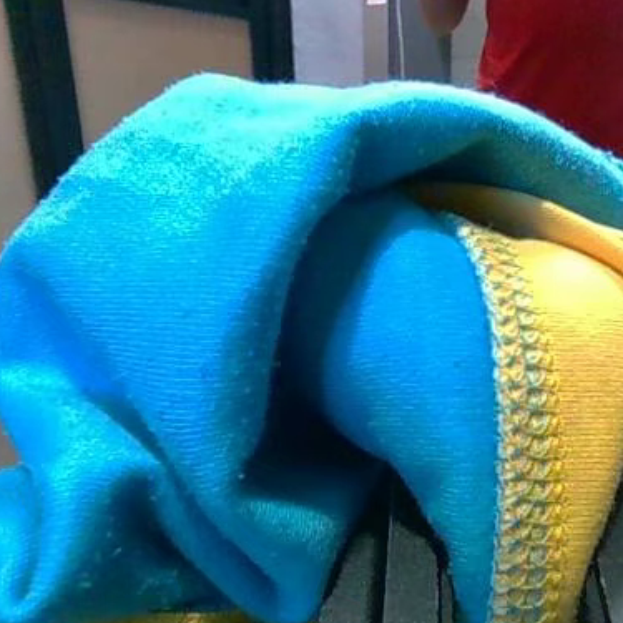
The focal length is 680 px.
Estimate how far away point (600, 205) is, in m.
0.095
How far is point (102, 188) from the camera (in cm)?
7.4
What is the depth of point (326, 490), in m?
0.078
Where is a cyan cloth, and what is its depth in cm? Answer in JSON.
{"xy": [235, 326], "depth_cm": 6.6}
